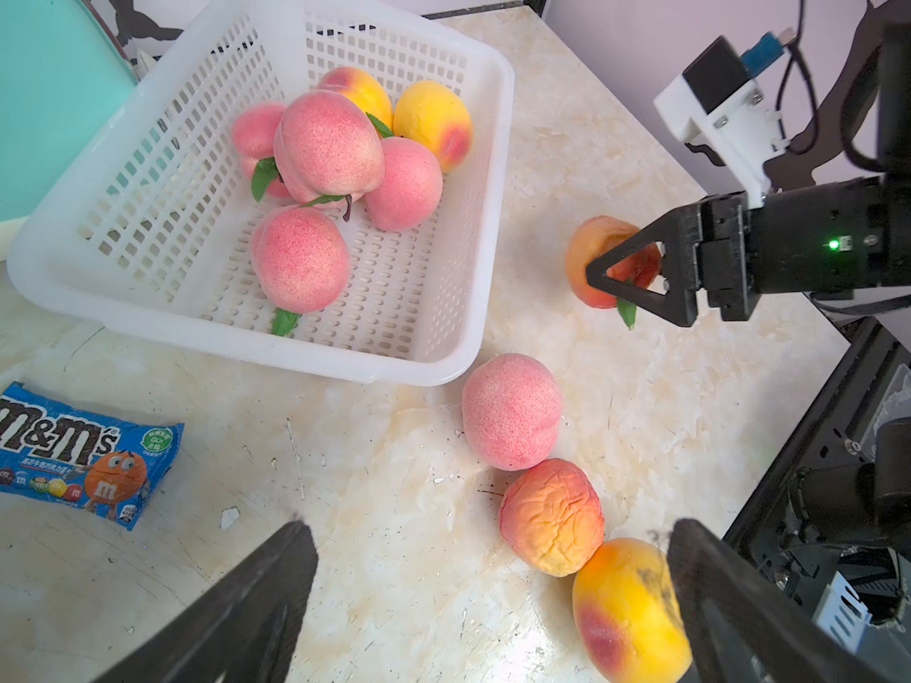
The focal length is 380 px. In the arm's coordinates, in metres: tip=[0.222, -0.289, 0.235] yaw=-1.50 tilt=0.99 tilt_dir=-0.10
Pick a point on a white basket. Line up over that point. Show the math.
White basket: at (127, 254)
Where the gripper would land: (413, 549)
Error right in the picture ~ -0.205 m
Error up in the picture ~ 0.159 m
Picture right, in the arm's axes = (cos(yaw), sin(yaw)) = (cos(-1.50), sin(-1.50)) = (0.071, -0.997)
Picture up, in the arm's axes = (-sin(yaw), cos(yaw)) = (0.997, 0.071)
Move = error right * picture right + error up * picture up = -0.205 * (0.071, -0.997) + 0.159 * (0.997, 0.071) = (0.144, 0.216) m
New position = tip + move = (0.222, -0.289) + (0.144, 0.216) = (0.366, -0.073) m
Length of the move = sqrt(0.144**2 + 0.216**2) = 0.260 m
Lined up to begin with (within 0.02 m)? 0.260 >= 0.02, so no
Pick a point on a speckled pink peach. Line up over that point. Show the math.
Speckled pink peach: at (511, 392)
Where the gripper would land: (413, 549)
Error right in the picture ~ 0.054 m
Error up in the picture ~ 0.091 m
Picture right, in the arm's axes = (cos(yaw), sin(yaw)) = (cos(-1.50), sin(-1.50)) = (0.071, -0.997)
Picture up, in the arm's axes = (-sin(yaw), cos(yaw)) = (0.997, 0.071)
Move = error right * picture right + error up * picture up = 0.054 * (0.071, -0.997) + 0.091 * (0.997, 0.071) = (0.095, -0.047) m
New position = tip + move = (0.222, -0.289) + (0.095, -0.047) = (0.317, -0.336) m
Length of the move = sqrt(0.095**2 + (-0.047)**2) = 0.106 m
Lined up to begin with (within 0.02 m)? 0.106 >= 0.02, so no
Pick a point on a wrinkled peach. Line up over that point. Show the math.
Wrinkled peach: at (549, 518)
Where the gripper would land: (413, 549)
Error right in the picture ~ 0.084 m
Error up in the picture ~ 0.017 m
Picture right, in the arm's axes = (cos(yaw), sin(yaw)) = (cos(-1.50), sin(-1.50)) = (0.071, -0.997)
Picture up, in the arm's axes = (-sin(yaw), cos(yaw)) = (0.997, 0.071)
Move = error right * picture right + error up * picture up = 0.084 * (0.071, -0.997) + 0.017 * (0.997, 0.071) = (0.023, -0.083) m
New position = tip + move = (0.222, -0.289) + (0.023, -0.083) = (0.245, -0.372) m
Length of the move = sqrt(0.023**2 + (-0.083)**2) = 0.086 m
Lined up to begin with (within 0.02 m)? 0.086 >= 0.02, so no
